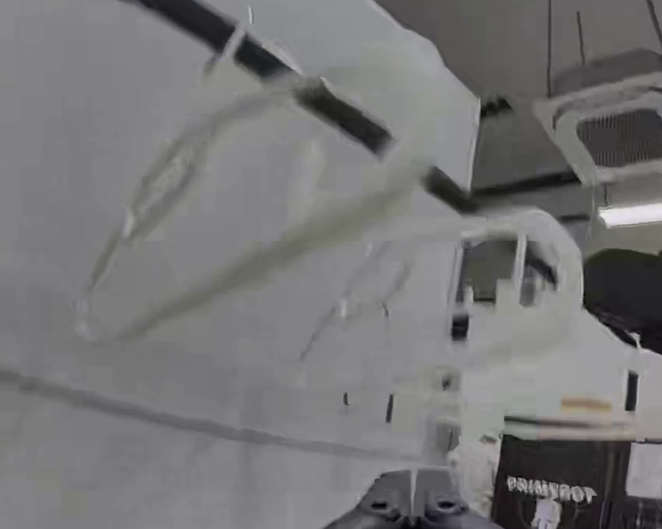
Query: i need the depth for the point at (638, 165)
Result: 282.2 centimeters
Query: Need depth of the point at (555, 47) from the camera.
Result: 395.1 centimeters
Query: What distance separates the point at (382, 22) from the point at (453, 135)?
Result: 28.5 centimeters
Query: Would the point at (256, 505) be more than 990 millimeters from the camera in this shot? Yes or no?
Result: no
